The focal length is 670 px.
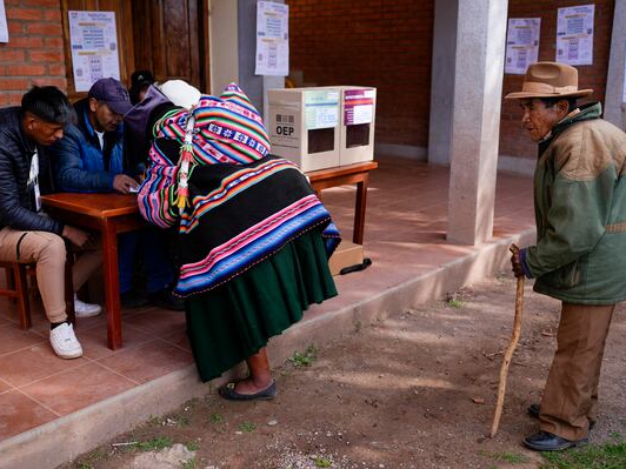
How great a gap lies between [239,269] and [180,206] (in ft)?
1.39

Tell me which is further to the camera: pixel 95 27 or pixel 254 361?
pixel 95 27

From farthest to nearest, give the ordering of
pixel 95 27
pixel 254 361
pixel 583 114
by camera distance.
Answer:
1. pixel 95 27
2. pixel 254 361
3. pixel 583 114

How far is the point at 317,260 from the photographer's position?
3574mm

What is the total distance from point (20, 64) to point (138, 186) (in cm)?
223

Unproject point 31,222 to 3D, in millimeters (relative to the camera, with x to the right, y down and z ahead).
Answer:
(-1498, -63, 3584)

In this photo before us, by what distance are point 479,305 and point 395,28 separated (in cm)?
660

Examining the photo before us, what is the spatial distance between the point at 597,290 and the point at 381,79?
848cm

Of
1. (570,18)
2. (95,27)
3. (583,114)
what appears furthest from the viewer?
(570,18)

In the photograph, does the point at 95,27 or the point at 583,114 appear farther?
the point at 95,27

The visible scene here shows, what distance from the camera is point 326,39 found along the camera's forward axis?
1158cm

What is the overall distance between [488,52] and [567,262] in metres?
2.97

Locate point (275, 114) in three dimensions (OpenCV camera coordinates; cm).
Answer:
(-27, -86, 482)

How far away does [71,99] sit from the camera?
5851mm

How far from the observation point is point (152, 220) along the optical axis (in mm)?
3439

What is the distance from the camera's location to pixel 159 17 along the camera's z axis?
6.12 metres

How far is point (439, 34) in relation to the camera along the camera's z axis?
392 inches

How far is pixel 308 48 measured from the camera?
39.0 ft

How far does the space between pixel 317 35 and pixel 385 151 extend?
2413 millimetres

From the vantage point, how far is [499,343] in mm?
4563

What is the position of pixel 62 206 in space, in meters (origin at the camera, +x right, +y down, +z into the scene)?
(-1.35, -0.15, 3.63)

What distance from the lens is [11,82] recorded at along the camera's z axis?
5.24m

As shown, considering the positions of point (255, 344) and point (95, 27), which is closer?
point (255, 344)
